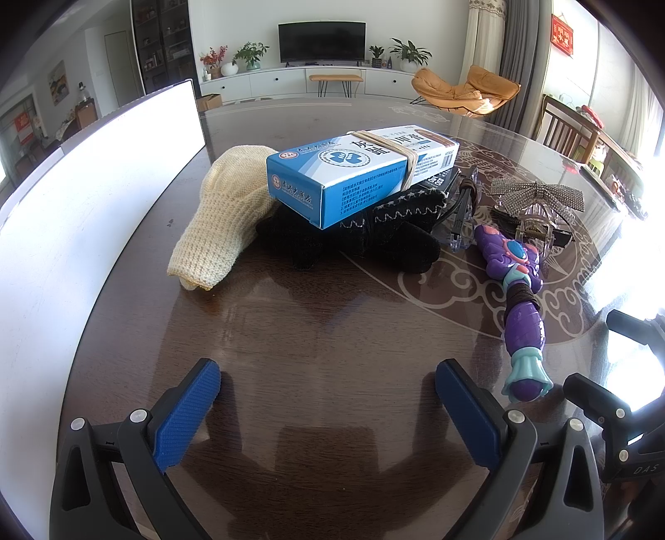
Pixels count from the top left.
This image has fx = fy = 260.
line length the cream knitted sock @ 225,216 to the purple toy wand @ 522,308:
16.4 cm
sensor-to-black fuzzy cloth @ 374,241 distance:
13.5 cm
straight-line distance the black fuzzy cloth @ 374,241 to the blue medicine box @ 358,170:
4.5 cm
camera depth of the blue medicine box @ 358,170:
9.9 cm
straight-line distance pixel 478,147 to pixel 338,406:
35.7 cm
